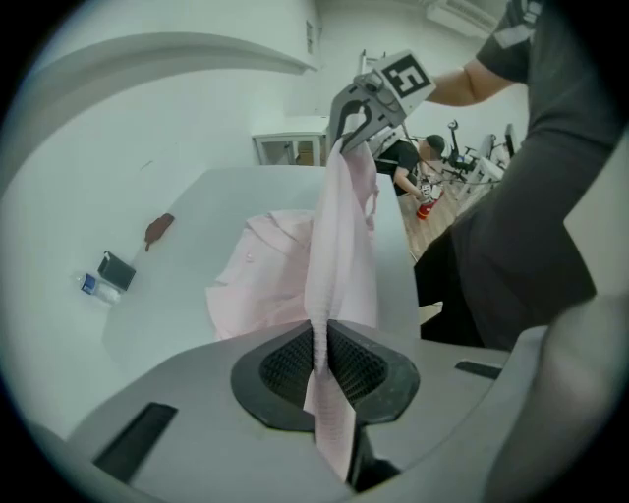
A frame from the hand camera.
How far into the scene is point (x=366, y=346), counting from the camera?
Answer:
In this image, the depth of point (x=366, y=346) is roughly 70 mm.
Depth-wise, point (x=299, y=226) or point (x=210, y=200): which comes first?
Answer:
Comparing how far point (x=299, y=226) and point (x=210, y=200) are from the camera, the nearer is point (x=299, y=226).
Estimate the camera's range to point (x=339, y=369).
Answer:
The camera sees point (x=339, y=369) at a depth of 86 mm.
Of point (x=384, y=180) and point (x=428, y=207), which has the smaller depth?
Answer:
The nearer to the camera, of point (x=384, y=180) and point (x=428, y=207), is point (x=384, y=180).
